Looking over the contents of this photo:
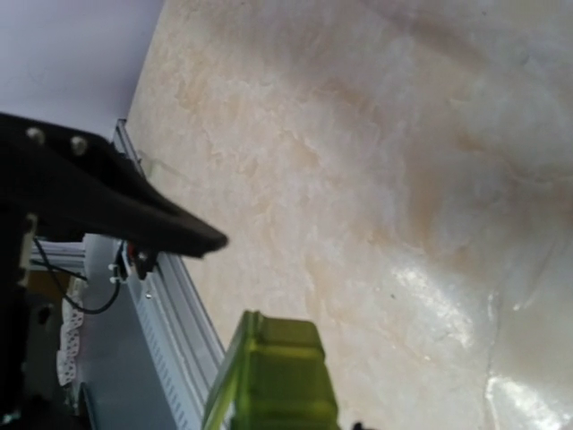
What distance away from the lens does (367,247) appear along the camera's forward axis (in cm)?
26.2

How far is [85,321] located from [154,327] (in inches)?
14.23

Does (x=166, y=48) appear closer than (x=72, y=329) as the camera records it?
Yes

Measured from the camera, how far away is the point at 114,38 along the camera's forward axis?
64.4cm

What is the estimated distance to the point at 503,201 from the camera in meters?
0.20

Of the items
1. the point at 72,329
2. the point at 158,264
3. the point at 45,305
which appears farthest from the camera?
the point at 72,329

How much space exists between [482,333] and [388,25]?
183 mm

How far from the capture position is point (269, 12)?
0.37 metres

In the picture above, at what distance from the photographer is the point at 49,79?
2.107 feet

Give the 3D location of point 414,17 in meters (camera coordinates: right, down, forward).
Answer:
(0.076, -0.114, 0.244)

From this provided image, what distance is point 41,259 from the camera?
2.438 ft

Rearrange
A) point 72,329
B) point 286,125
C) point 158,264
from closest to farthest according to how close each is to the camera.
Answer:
point 286,125 → point 158,264 → point 72,329

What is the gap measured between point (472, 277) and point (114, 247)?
574 mm

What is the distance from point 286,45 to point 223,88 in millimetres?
101

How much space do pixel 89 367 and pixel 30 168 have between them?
2.456 feet

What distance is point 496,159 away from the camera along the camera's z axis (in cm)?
19.9

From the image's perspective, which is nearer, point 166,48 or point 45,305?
point 45,305

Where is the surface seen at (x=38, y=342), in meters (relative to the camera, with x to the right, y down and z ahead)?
(-0.095, 0.050, 0.162)

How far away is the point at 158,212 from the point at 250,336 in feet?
0.15

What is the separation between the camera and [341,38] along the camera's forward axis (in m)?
0.29

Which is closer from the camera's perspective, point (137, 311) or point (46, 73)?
point (137, 311)

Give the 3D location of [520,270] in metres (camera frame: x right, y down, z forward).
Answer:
(0.104, 0.024, 0.185)

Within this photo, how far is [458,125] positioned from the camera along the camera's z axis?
0.714 feet
